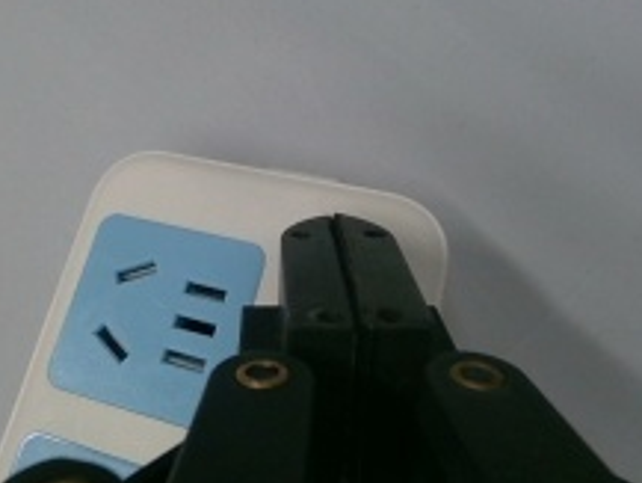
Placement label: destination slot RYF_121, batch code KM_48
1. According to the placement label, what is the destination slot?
RYF_121
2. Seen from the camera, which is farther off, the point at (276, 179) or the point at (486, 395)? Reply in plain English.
The point at (276, 179) is the farther one.
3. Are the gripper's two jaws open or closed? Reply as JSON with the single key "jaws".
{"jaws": "closed"}
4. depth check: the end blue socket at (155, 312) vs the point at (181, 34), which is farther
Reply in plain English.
Looks like the point at (181, 34).
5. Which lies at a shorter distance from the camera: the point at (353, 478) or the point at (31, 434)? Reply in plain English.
The point at (353, 478) is closer.
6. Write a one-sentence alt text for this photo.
A black robot gripper hovers over a white power strip with blue socket panels on a plain grey surface.
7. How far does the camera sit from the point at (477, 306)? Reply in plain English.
That's 13.8 cm.
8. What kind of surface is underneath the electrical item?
A plain grey surface
